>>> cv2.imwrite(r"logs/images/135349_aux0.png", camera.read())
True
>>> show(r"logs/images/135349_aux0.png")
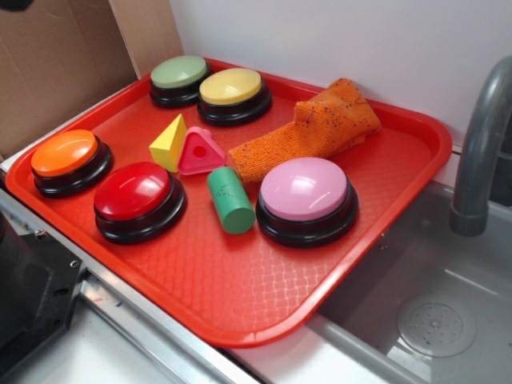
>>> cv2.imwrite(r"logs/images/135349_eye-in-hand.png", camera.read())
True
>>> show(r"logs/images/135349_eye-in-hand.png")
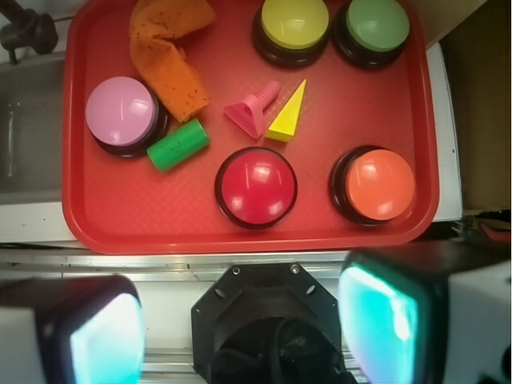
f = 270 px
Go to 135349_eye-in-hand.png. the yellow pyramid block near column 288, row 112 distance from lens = 0.26 m
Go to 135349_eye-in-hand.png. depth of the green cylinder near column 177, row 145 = 0.27 m
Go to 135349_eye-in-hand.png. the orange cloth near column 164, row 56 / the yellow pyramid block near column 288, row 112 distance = 0.14 m
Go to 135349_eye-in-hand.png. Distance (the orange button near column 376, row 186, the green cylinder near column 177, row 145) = 0.20 m
